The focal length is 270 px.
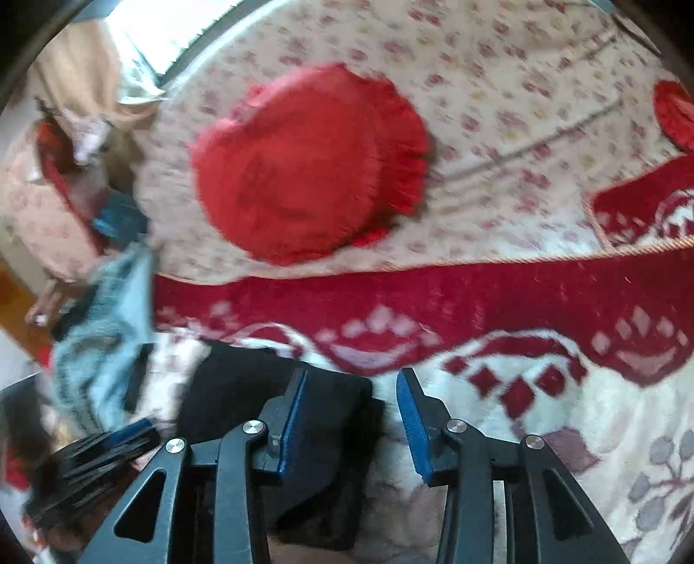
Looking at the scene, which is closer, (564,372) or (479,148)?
(564,372)

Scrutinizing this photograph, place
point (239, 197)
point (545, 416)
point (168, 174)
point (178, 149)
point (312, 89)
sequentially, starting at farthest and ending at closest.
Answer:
point (168, 174) → point (178, 149) → point (239, 197) → point (312, 89) → point (545, 416)

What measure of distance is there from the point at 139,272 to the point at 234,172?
42.6cm

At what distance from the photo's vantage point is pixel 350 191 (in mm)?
344

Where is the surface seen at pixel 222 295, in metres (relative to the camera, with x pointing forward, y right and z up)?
(0.428, -0.220, 0.021)

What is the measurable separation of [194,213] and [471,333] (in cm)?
70.3

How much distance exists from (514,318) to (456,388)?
3.19 inches

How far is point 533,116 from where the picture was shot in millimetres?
250

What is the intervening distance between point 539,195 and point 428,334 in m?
0.31

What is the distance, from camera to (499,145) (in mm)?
294

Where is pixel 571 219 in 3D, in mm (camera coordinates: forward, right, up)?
(274, 324, 128)

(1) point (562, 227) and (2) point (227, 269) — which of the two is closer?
(1) point (562, 227)

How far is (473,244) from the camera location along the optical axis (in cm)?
31.9

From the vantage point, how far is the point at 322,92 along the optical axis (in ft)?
0.84

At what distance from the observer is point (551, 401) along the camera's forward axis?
0.14 metres

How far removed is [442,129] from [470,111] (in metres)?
0.06

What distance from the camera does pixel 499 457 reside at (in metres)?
0.06

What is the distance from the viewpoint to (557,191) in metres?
0.29

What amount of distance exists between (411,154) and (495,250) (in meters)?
0.17

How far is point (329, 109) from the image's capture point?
0.27m

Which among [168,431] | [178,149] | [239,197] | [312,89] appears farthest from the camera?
[178,149]

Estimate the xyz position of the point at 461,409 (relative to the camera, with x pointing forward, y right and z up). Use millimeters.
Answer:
(175, 83, -76)

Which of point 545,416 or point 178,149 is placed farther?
point 178,149
